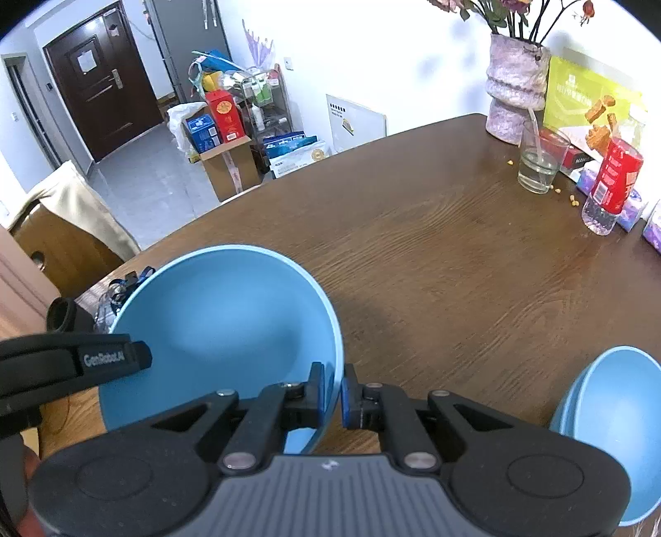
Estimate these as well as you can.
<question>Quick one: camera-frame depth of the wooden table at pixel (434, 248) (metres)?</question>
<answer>Maybe 0.355 m.</answer>
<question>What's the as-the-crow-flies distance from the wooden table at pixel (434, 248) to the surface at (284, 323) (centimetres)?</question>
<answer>Roughly 24.4 cm.</answer>
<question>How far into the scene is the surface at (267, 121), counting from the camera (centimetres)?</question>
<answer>Maybe 163.2 cm.</answer>
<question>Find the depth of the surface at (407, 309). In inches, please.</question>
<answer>Maybe 12.3 in.</answer>
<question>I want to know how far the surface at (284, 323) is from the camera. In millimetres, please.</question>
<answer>Roughly 181 mm.</answer>
